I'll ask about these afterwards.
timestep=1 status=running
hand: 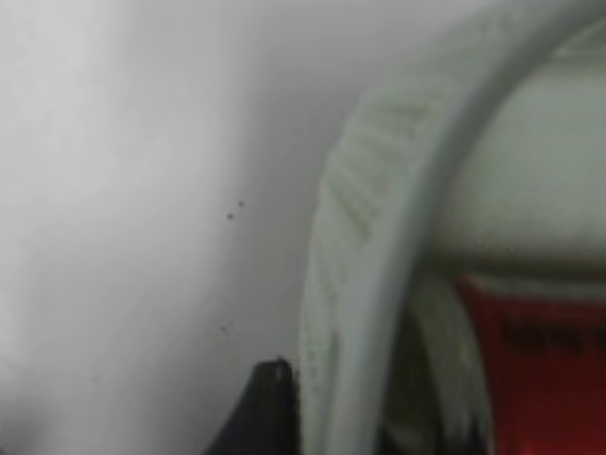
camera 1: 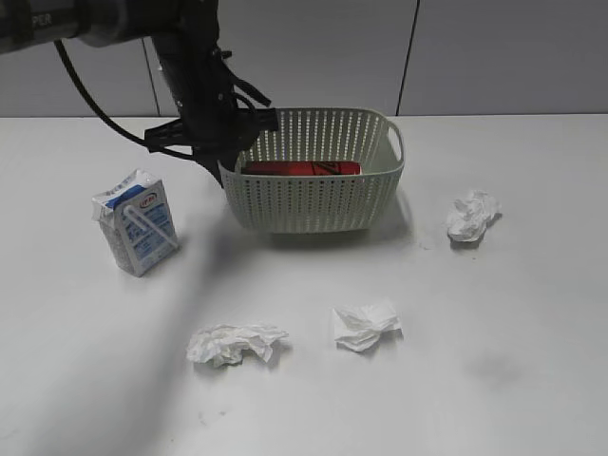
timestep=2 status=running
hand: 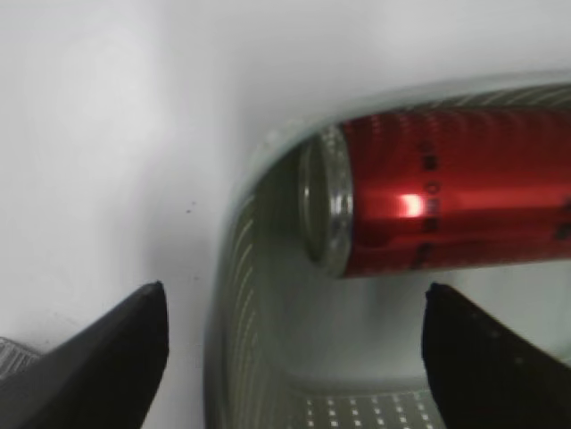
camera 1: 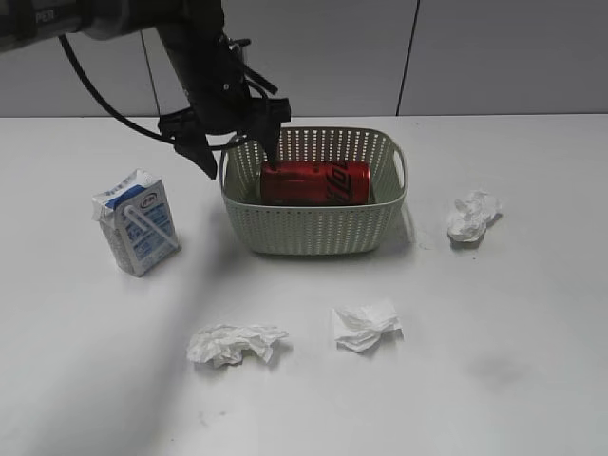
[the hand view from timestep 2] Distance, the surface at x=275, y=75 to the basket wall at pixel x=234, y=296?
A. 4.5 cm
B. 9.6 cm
B
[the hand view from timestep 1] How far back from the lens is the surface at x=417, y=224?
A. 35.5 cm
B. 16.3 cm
B
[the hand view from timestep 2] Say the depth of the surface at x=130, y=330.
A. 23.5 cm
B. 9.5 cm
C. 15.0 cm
B
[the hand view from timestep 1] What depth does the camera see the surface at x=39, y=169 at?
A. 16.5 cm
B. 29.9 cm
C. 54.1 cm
A
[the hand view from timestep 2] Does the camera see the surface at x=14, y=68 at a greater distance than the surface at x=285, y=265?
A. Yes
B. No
B
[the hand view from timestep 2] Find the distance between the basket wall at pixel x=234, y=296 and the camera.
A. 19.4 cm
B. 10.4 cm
A
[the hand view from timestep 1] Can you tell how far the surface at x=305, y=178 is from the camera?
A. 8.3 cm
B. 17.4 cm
B
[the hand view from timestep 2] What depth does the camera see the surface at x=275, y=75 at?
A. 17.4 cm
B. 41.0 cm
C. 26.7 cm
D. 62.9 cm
A
